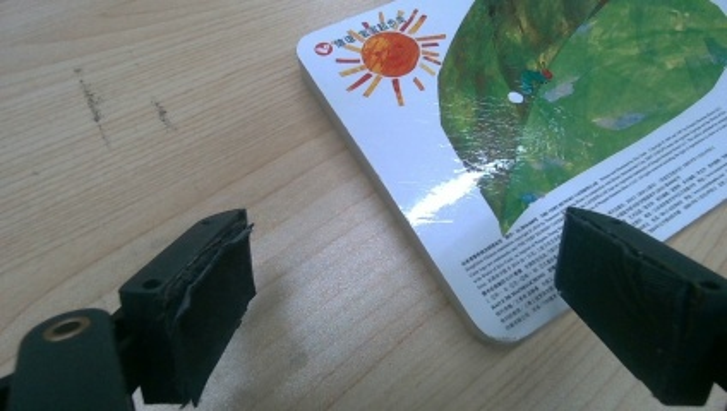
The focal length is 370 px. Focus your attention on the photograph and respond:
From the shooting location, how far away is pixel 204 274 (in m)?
0.069

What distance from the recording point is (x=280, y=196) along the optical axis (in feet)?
0.417

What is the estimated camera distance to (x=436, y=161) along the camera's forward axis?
122 millimetres

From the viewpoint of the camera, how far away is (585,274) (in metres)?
0.081

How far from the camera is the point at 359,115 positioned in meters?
0.129

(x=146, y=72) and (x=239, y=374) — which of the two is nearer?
(x=239, y=374)

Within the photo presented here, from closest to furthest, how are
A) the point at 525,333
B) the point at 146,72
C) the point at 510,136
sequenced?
the point at 525,333 → the point at 510,136 → the point at 146,72

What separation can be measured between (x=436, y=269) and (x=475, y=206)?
0.024m

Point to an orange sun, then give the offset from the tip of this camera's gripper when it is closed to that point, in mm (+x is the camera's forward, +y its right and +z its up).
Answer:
[390,55], offset (26, 0, 64)

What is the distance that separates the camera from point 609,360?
10.9 centimetres

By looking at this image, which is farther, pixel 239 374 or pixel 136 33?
pixel 136 33

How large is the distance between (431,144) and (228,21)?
4.20 inches

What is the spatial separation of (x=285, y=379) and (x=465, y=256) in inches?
2.46

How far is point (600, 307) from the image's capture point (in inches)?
3.04

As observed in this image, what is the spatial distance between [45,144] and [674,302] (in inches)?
7.20

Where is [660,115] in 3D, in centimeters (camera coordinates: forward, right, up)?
(13.1, 10.5, 3.2)

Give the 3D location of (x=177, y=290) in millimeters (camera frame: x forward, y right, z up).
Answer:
(62, -31, -14)

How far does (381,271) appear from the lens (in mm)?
118
